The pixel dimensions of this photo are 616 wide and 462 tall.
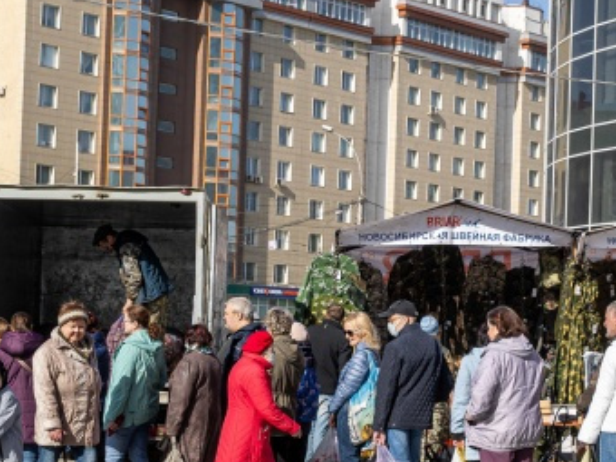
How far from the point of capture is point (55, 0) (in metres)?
65.2

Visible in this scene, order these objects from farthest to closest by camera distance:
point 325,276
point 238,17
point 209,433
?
point 238,17, point 325,276, point 209,433

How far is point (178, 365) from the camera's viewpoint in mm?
10859

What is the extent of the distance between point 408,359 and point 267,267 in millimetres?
63931

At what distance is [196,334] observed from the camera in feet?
36.1

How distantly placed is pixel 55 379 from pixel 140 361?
985 millimetres

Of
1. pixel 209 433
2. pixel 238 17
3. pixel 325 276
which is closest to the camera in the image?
pixel 209 433

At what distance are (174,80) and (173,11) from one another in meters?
3.76

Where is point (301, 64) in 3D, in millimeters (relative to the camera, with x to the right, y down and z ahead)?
(-356, -9700, 75723)

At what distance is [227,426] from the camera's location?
386 inches

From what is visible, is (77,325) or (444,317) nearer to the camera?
(77,325)

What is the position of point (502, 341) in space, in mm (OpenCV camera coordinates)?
(1471, 834, 9650)

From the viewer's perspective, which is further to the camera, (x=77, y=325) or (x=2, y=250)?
(x=2, y=250)

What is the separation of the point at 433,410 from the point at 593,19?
934 inches

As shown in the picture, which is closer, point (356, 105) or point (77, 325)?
point (77, 325)

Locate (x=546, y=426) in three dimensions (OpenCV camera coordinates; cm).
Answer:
(210, 172, 1120)

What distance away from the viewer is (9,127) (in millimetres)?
64942

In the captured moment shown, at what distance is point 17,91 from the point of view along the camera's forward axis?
212 ft

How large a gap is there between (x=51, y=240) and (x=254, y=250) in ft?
186

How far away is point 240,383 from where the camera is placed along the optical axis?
9.81 metres

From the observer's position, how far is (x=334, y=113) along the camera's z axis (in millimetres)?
77906

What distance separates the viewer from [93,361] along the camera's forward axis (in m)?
10.5

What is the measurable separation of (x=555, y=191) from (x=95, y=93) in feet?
124
